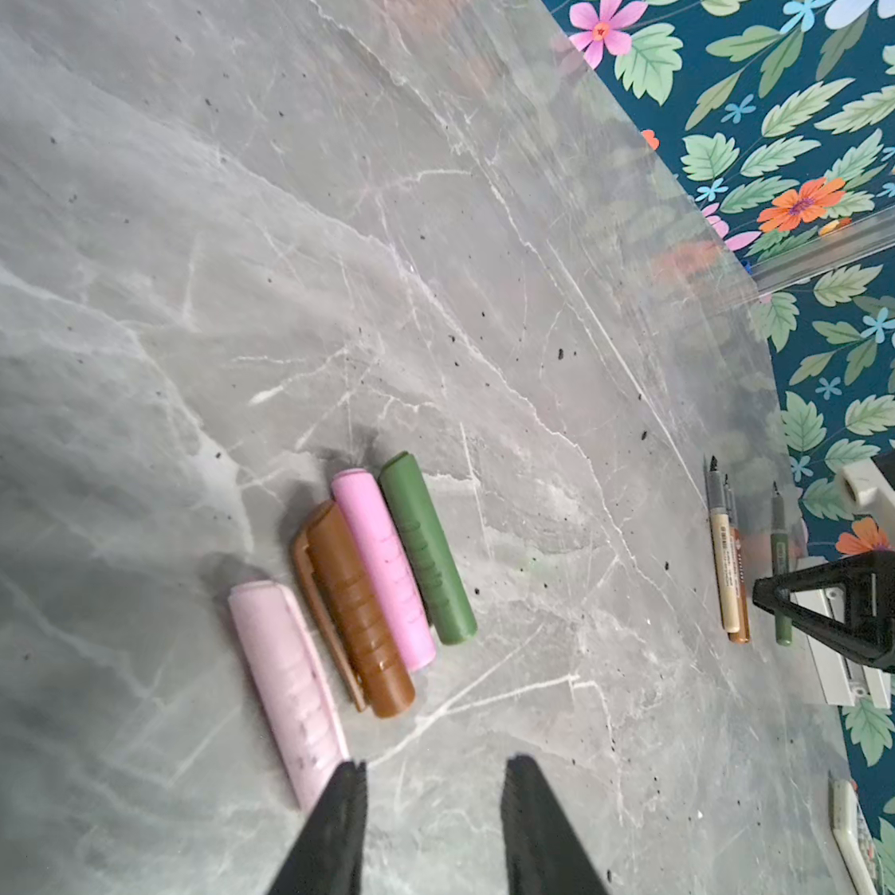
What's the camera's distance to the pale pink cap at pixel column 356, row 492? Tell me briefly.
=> About 15.4 cm.
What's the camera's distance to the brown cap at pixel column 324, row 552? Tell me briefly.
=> About 14.4 cm.
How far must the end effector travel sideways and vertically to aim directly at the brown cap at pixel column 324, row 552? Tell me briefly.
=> 3.0 cm to the left and 0.8 cm up.
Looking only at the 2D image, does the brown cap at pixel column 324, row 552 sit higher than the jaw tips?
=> Yes.
